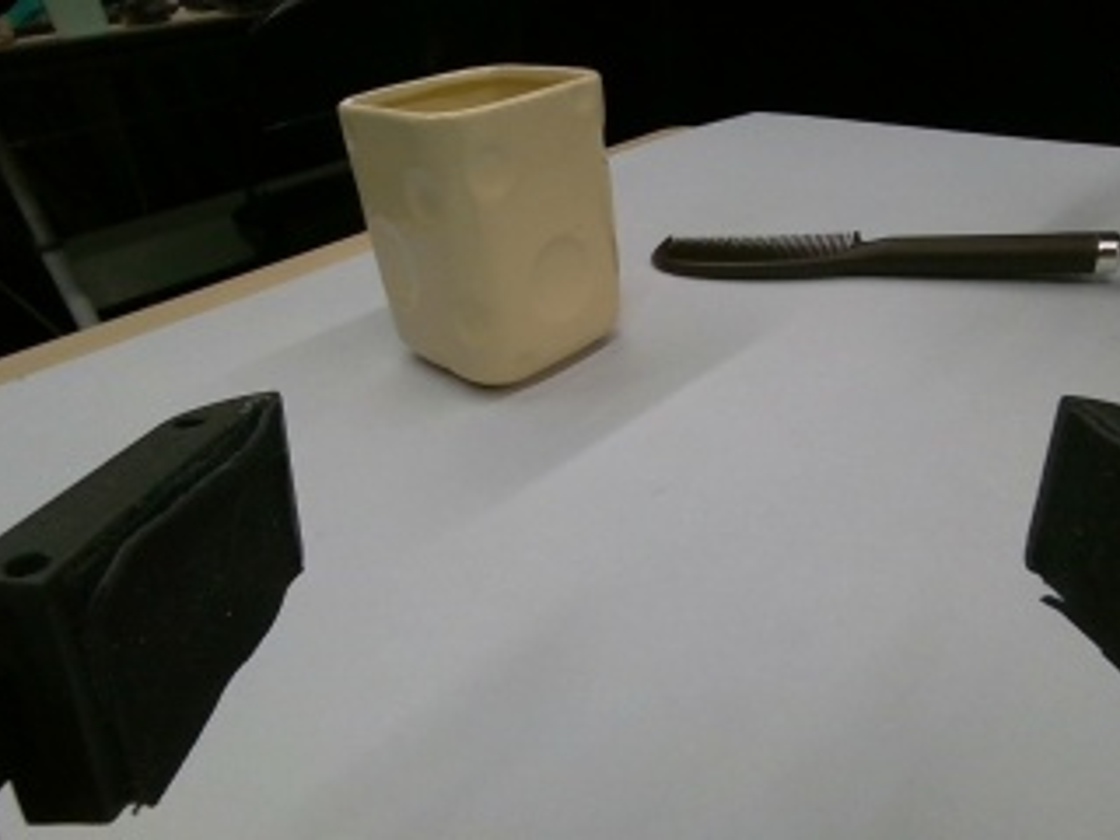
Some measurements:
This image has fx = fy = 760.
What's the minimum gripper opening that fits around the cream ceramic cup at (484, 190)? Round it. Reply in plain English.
Around 10 cm, I'd say.

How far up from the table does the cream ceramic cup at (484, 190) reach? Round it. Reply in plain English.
It stands 11 cm high.

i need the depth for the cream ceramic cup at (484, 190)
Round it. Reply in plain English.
27 cm.

